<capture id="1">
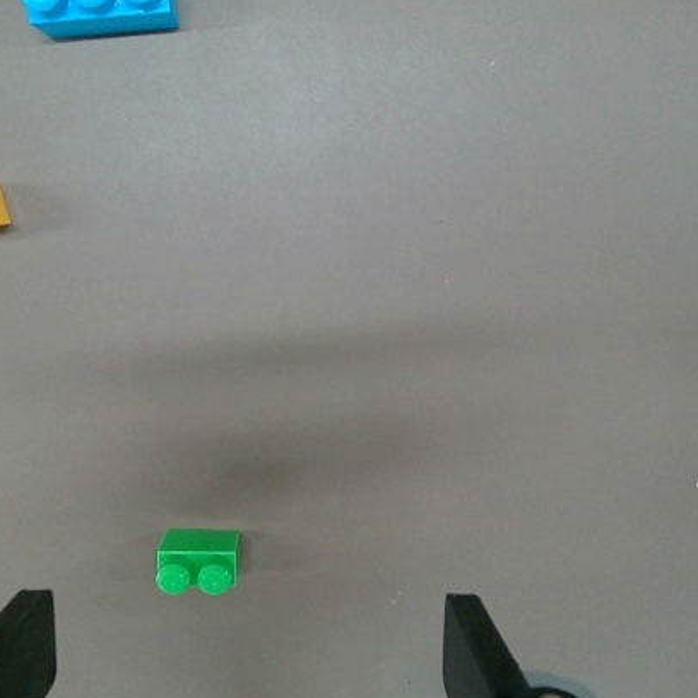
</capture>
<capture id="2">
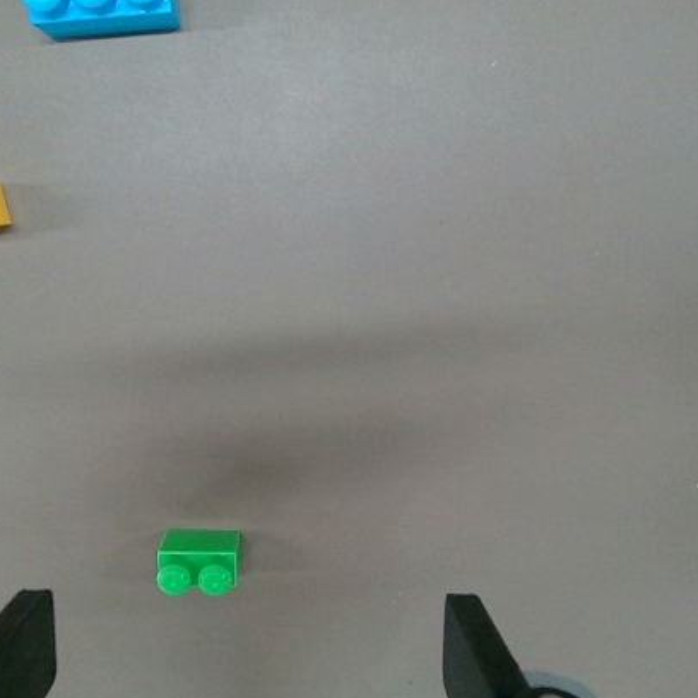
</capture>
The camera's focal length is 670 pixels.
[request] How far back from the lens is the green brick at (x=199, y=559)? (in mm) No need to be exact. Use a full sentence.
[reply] The green brick at (x=199, y=559) sits 533 mm from the camera.
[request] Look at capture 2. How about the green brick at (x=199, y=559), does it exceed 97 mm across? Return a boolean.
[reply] false
